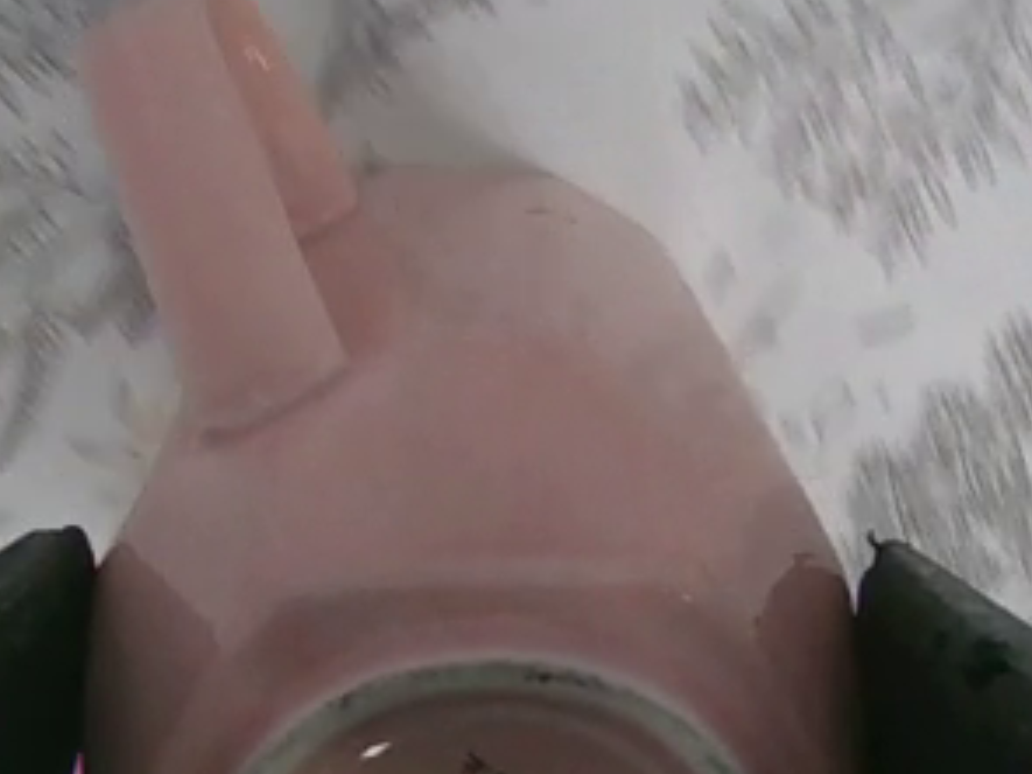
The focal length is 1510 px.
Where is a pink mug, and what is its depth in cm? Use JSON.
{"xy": [477, 765], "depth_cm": 11.2}
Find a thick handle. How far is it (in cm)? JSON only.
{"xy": [229, 173], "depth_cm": 14.0}
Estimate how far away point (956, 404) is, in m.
0.228
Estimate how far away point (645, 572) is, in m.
0.116
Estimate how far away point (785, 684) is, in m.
0.119
